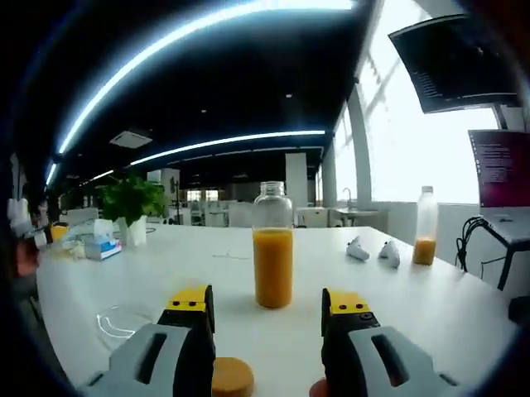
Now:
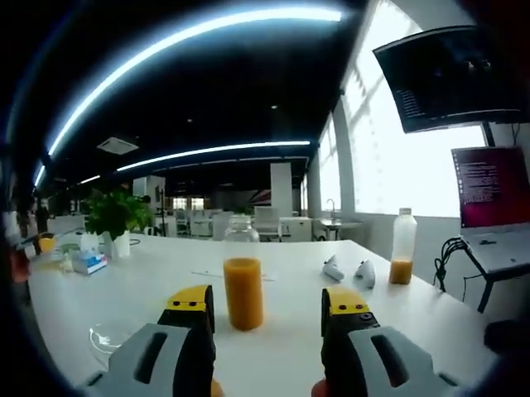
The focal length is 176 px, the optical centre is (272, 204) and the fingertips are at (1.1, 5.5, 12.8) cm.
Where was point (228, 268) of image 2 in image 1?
[259, 238]
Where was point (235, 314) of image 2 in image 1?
[263, 291]
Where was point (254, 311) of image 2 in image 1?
[283, 288]
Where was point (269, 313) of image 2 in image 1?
[297, 292]
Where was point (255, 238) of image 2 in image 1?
[288, 207]
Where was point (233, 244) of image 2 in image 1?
[265, 213]
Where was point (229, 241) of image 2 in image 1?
[260, 209]
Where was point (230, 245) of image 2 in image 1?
[261, 214]
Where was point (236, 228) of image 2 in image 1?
[268, 194]
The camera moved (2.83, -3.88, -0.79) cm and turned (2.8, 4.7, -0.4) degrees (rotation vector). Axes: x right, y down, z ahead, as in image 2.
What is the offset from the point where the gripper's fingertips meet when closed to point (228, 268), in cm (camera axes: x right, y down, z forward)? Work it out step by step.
In image 1: (259, 238)
Lens distortion: too large to triangulate
Estimated depth ≈ 26.4 cm
Right of the camera ≈ -7.2 cm
Down from the camera ≈ 10.4 cm
From the fingertips = (right, down, depth) - fingertips = (-7.2, 10.4, 26.4) - (1.1, 5.5, 12.8) = (-8.3, 4.9, 13.6) cm
Would the fingertips close on that exact spot? no
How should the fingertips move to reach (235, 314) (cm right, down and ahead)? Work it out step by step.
In image 1: (263, 291)
Lens distortion: too large to triangulate
Estimated depth ≈ 25.7 cm
Right of the camera ≈ -6.5 cm
Down from the camera ≈ 19.2 cm
From the fingertips = (right, down, depth) - fingertips = (-6.5, 19.2, 25.7) - (1.1, 5.5, 12.8) = (-7.6, 13.7, 12.9) cm
Would the fingertips close on that exact spot? no
